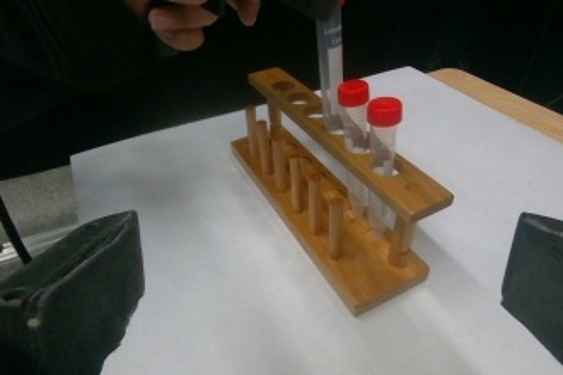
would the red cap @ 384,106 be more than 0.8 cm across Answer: yes
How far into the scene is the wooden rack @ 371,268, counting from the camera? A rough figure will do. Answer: around 28 cm
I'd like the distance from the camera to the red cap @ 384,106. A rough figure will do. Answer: around 22 cm
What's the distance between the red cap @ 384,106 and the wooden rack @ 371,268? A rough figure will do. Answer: around 12 cm
